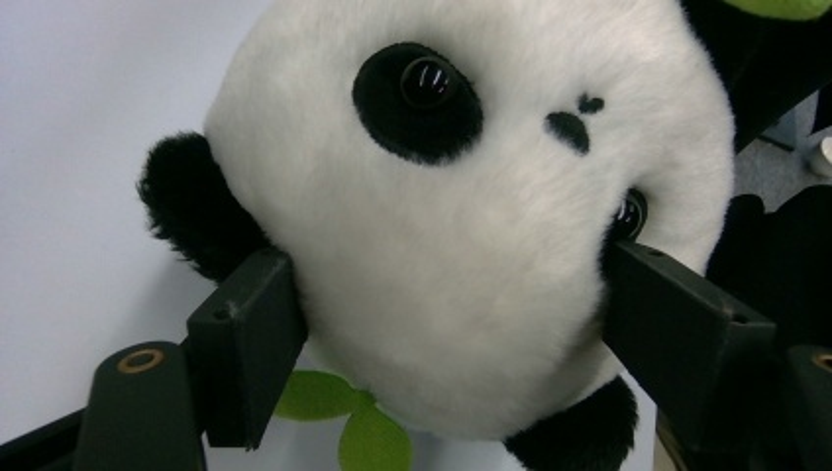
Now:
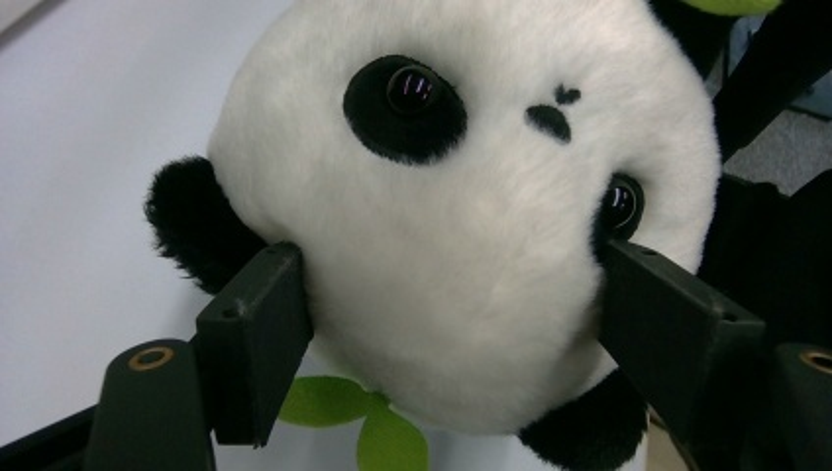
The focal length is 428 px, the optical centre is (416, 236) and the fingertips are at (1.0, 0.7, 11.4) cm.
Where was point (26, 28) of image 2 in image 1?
out of view
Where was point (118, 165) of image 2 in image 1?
[111, 130]
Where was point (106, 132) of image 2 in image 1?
[99, 93]
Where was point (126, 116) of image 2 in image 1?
[121, 78]
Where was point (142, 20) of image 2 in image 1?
out of view
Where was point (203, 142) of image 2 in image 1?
[200, 115]
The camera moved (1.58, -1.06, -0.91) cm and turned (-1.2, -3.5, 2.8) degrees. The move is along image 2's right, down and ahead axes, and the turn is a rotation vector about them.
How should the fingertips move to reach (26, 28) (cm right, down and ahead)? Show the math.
Match in image 1: out of view, so can't triangulate
Depth ≈ 21.4 cm
Right of the camera = (x - centre x) · depth / focal length = (26 - 416) · 21.4 / 428 = -19.5 cm
Down from the camera = (y - centre y) · depth / focal length = (28 - 236) · 21.4 / 428 = -10.4 cm
Offset = (right, down, depth) - fingertips = (-19.5, -10.4, 21.4) - (1.0, 0.7, 11.4) = (-20.5, -11.1, 10.0) cm
Between the fingers? no
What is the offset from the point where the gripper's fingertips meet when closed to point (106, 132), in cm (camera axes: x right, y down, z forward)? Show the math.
Match in image 1: (99, 93)
Lens distortion: small
With the camera's turn undone = (99, 93) rotated by (1.2, 3.5, -2.8) degrees = (129, 104)
Parallax in y = 104 - 132 = -28 px
Pixels from centre = 104 - 236 = -132 px
Depth = (focal length · move down - pixels from centre · move ahead) / parallax = (428 · (-1.06) - (-132) · (-0.91)) / (-28) = (-453.68 - 120.12) / (-28) = -573.8 / (-28) = 20.5 cm
Right of the camera ≈ -15.0 cm
Down from the camera ≈ -5.0 cm
Offset = (right, down, depth) - fingertips = (-15.0, -5.0, 20.5) - (1.0, 0.7, 11.4) = (-16.0, -5.7, 9.1) cm
Between the fingers? no
